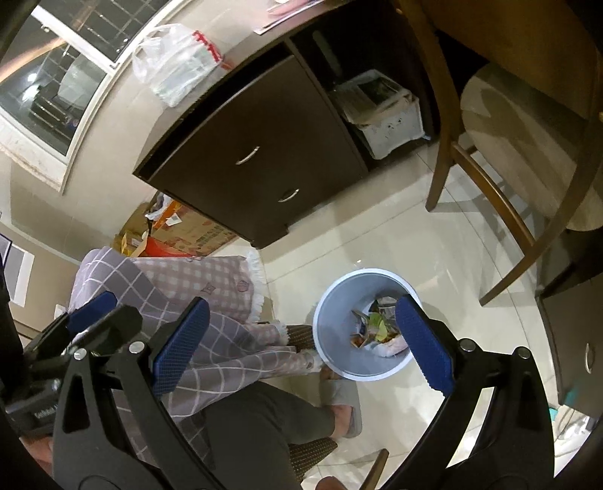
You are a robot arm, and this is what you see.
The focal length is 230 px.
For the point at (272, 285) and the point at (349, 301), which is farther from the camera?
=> the point at (272, 285)
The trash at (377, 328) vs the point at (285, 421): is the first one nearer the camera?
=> no
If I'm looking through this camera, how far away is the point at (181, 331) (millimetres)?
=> approx. 78 millimetres
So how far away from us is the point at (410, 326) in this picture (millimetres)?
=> approx. 90 millimetres
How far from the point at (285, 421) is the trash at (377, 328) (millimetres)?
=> approx. 389 millimetres
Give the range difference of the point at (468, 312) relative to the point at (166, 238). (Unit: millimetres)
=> approx. -482 millimetres
